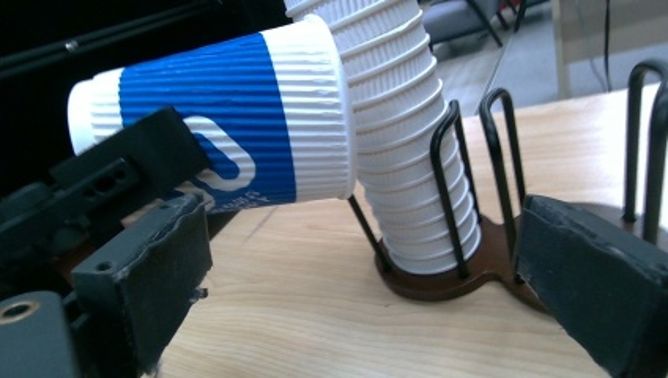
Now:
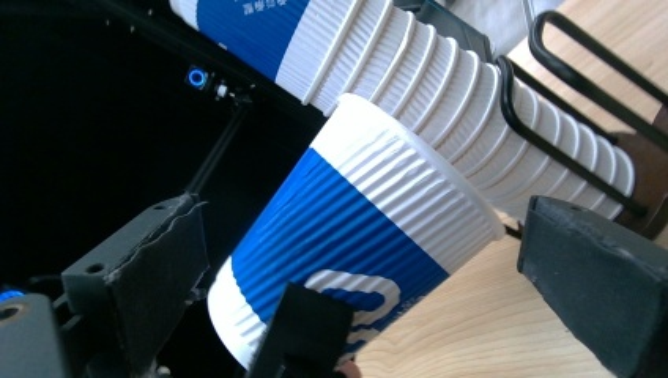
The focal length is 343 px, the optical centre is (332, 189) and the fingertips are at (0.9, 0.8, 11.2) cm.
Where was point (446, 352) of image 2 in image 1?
[258, 311]
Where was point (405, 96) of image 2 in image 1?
[368, 73]
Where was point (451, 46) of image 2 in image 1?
[430, 62]
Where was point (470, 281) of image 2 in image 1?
[314, 266]
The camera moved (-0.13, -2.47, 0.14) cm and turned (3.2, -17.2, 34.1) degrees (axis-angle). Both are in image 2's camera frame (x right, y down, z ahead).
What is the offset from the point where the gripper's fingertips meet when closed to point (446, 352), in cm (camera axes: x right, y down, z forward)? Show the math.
Same point in image 1: (258, 311)
Lens distortion: small
Corrected for the turn = (258, 311) rotated by (-3.2, 17.2, -34.1) degrees = (445, 325)
Disparity in y = 325 - 352 = -27 px
Pixels from centre = 325 - 189 = 136 px
Depth = (focal length × move down - pixels from centre × move ahead) / disparity = (343 × (-2.47) - 136 × 0.14) / (-27) = (-847.21 - 19.04) / (-27) = -866.25 / (-27) = 32.1 cm
Right of the camera = (x - centre x) × depth / focal length = (446 - 332) × 32.1 / 343 = 10.7 cm
Down from the camera = (y - centre y) × depth / focal length = (352 - 189) × 32.1 / 343 = 15.3 cm
Offset = (right, down, depth) - fingertips = (10.7, 15.3, 32.1) - (0.9, 0.8, 11.2) = (9.8, 14.5, 20.9) cm
Between the fingers? no
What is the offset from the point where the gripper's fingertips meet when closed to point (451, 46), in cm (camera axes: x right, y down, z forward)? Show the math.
Same point in image 1: (430, 62)
Lens distortion: small
Corrected for the turn = (430, 62) rotated by (-3.2, 17.2, -34.1) degrees = (449, 5)
Disparity in y = 5 - 46 = -41 px
Pixels from centre = 5 - 189 = -184 px
Depth = (focal length × move down - pixels from centre × move ahead) / disparity = (343 × (-2.47) - (-184) × 0.14) / (-41) = (-847.21 - (-25.76)) / (-41) = -821.45 / (-41) = 20.0 cm
Right of the camera = (x - centre x) × depth / focal length = (451 - 332) × 20.0 / 343 = 6.9 cm
Down from the camera = (y - centre y) × depth / focal length = (46 - 189) × 20.0 / 343 = -8.3 cm
Offset = (right, down, depth) - fingertips = (6.9, -8.3, 20.0) - (0.9, 0.8, 11.2) = (6.0, -9.1, 8.8) cm
Between the fingers? no
